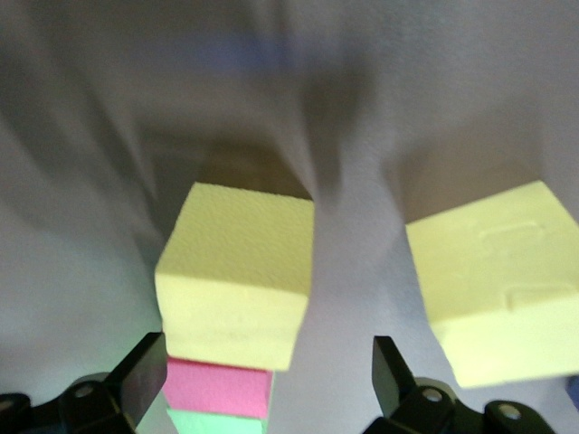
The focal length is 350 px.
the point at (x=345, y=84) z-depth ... 135 millimeters
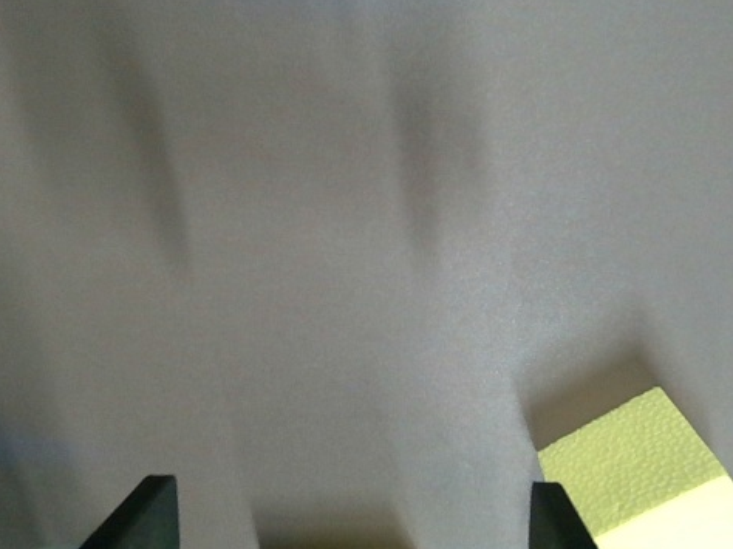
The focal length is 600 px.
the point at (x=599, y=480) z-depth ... 225 millimeters
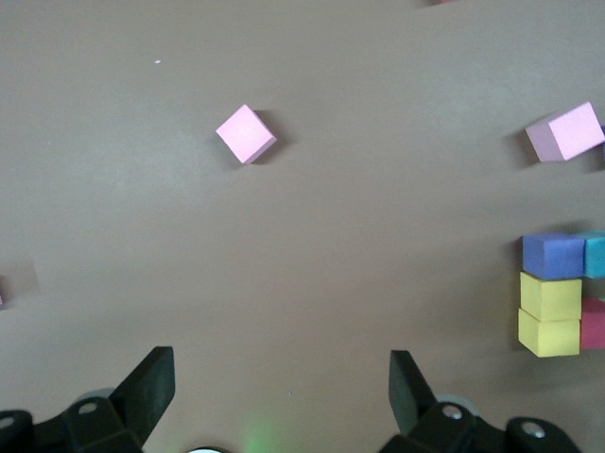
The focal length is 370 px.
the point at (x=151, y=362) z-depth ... 132 millimeters
